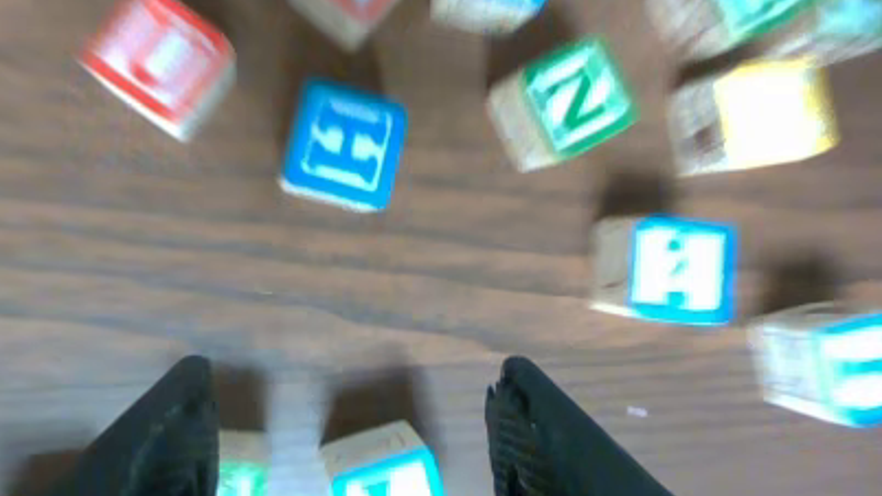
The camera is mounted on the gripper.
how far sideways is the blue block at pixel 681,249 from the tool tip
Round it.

For the blue block at pixel 681,249: 10 cm to the right.

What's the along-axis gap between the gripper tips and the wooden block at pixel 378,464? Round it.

7 cm ahead.

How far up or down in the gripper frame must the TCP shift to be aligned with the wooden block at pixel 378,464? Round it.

The wooden block at pixel 378,464 is 9 cm down.

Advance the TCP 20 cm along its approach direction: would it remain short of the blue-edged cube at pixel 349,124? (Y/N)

N

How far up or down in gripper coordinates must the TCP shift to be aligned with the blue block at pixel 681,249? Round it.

The up/down move of the end effector in its own frame that lines it up with the blue block at pixel 681,249 is 5 cm down.

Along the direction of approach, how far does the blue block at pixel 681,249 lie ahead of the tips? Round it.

Still 11 cm.

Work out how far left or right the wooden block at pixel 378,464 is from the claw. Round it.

About 1 cm to the right.

